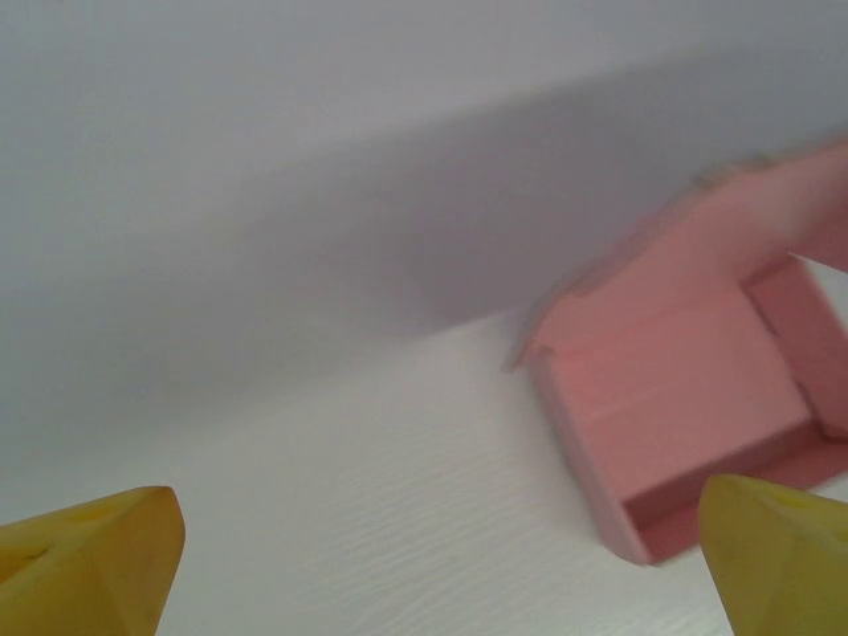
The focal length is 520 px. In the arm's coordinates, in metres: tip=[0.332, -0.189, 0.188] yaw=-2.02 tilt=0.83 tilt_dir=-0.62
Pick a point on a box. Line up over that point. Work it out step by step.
Box: at (689, 399)
Spot straight below the gripper: (363, 512)
Offset right in the image ≈ 0.182 m
Offset up in the image ≈ 0.061 m
Image right, in the arm's axes = (cos(yaw), sin(yaw)) = (cos(-2.02), sin(-2.02)) = (-0.434, -0.901)
Image up, in the arm's axes = (-sin(yaw), cos(yaw)) = (0.901, -0.434)
Move = offset right × image right + offset up × image up = 0.182 × (-0.434, -0.901) + 0.061 × (0.901, -0.434) = (-0.024, -0.190) m
Target = tip + move = (0.332, -0.189) + (-0.024, -0.190) = (0.308, -0.379) m
Distance to move = √((-0.024)² + (-0.190)²) = 0.192 m
Already lined up (within 0.02 m)? 0.192 ≥ 0.02, so no
